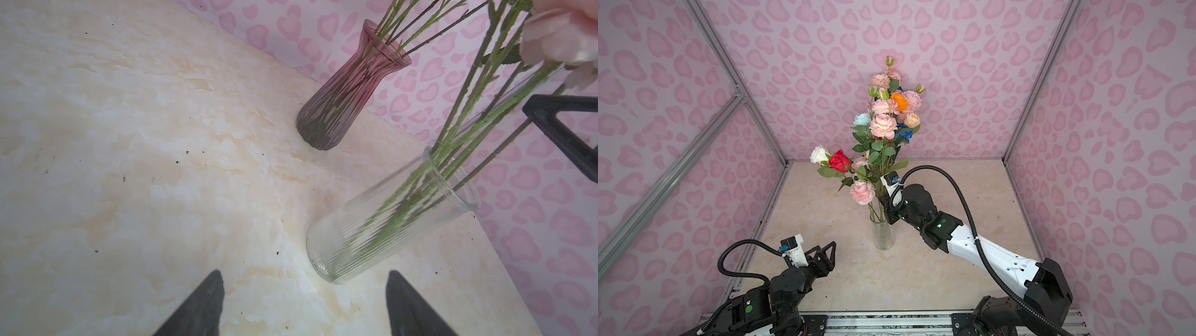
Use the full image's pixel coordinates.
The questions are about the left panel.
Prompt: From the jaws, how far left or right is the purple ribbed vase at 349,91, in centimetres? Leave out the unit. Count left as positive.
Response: -8.4

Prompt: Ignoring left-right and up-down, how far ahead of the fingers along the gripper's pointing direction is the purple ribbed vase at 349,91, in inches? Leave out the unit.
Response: 13.1

